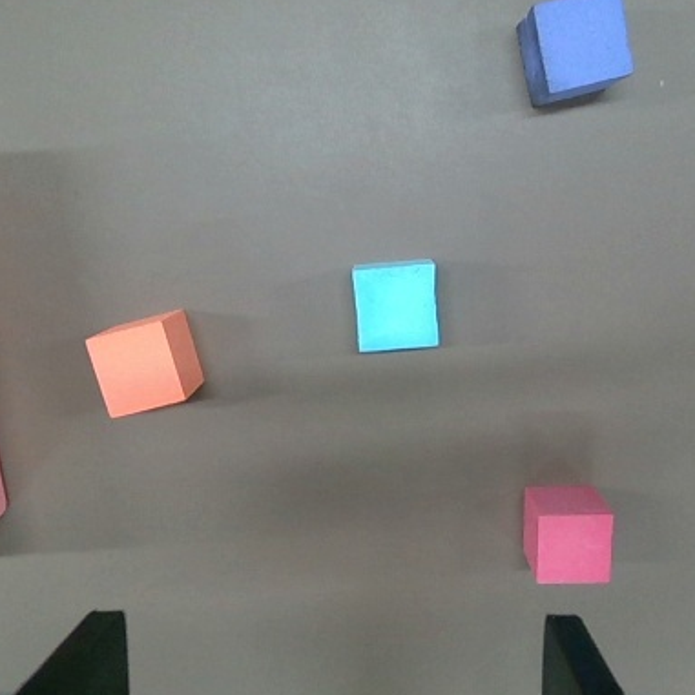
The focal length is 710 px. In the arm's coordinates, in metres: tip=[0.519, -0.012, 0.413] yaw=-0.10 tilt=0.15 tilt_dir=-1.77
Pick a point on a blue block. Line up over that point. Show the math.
Blue block: pixel (573, 37)
Where the gripper would land: (376, 331)
Gap right in the picture ≈ 0.137 m
Gap up in the picture ≈ 0.196 m
Picture right, in the arm's axes = (cos(yaw), sin(yaw)) = (cos(-0.10), sin(-0.10)) = (0.995, -0.100)
Picture up, in the arm's axes = (-sin(yaw), cos(yaw)) = (0.100, 0.995)
Move = gap right × picture right + gap up × picture up = 0.137 × (0.995, -0.100) + 0.196 × (0.100, 0.995) = (0.156, 0.181) m
Target = tip + move = (0.519, -0.012) + (0.156, 0.181) = (0.675, 0.169) m
Length of the move = √(0.156² + 0.181²) = 0.239 m
Lined up to begin with (within 0.02 m)? 0.239 ≥ 0.02, so no
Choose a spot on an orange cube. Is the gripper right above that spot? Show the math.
Orange cube: pixel (145, 360)
Where the gripper would land: (376, 331)
Gap right in the picture ≈ -0.169 m
Gap up in the picture ≈ -0.018 m
Picture right, in the arm's axes = (cos(yaw), sin(yaw)) = (cos(-0.10), sin(-0.10)) = (0.995, -0.100)
Picture up, in the arm's axes = (-sin(yaw), cos(yaw)) = (0.100, 0.995)
Move = gap right × picture right + gap up × picture up = -0.169 × (0.995, -0.100) + (-0.018) × (0.100, 0.995) = (-0.170, -0.001) m
Target = tip + move = (0.519, -0.012) + (-0.170, -0.001) = (0.349, -0.013) m
Length of the move = √((-0.170)² + (-0.001)²) = 0.170 m
Lined up (within 0.02 m)? 0.170 ≥ 0.02, so no
